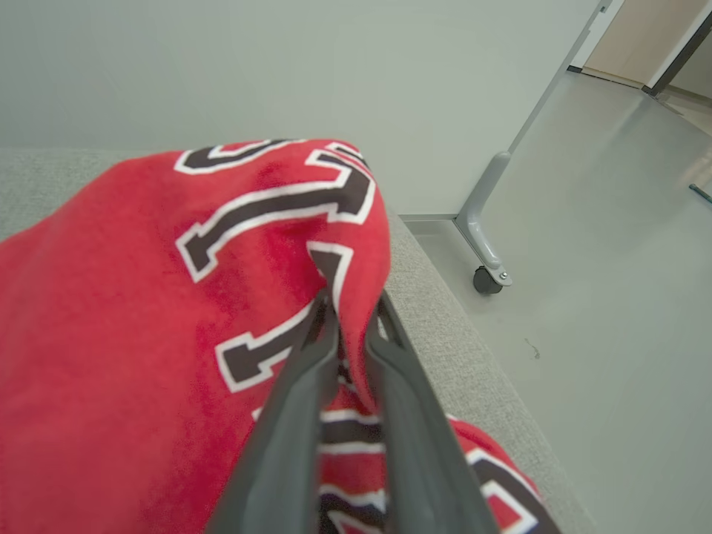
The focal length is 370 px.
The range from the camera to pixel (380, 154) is 0.628 m.
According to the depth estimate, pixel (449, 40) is 0.516 m from the camera.
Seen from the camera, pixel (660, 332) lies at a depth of 0.968 m.
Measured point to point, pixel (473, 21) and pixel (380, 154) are 0.226 m apart.
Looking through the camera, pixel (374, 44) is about 0.486 m away.
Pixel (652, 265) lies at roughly 1.172 m from the camera.
